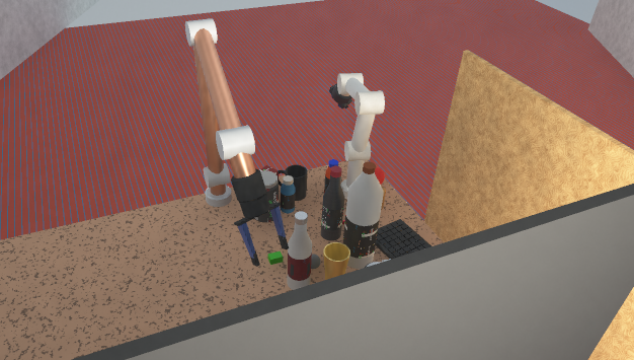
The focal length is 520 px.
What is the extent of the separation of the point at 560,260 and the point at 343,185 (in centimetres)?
91.2

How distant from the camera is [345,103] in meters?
1.70

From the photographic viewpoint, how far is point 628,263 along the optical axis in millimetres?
891

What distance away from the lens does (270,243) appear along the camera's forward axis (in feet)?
4.77

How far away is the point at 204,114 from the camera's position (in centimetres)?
141.5

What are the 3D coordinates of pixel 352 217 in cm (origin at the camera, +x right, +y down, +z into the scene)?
(9.0, 9.5, 129.9)

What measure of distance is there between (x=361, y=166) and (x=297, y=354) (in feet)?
3.28

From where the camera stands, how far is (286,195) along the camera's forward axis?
1.52 m

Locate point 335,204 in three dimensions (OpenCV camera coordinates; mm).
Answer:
(50, 66, 1396)

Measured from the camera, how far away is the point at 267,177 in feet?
4.82

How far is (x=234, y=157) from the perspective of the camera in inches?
41.49

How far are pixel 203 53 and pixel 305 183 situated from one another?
1.754 feet

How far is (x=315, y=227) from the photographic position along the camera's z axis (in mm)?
1519

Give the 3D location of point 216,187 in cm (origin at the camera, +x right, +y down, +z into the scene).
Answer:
(-30.3, 2.1, 154.3)

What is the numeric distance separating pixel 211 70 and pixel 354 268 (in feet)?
2.08

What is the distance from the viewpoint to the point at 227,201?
1573 millimetres

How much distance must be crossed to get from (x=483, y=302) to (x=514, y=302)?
77mm
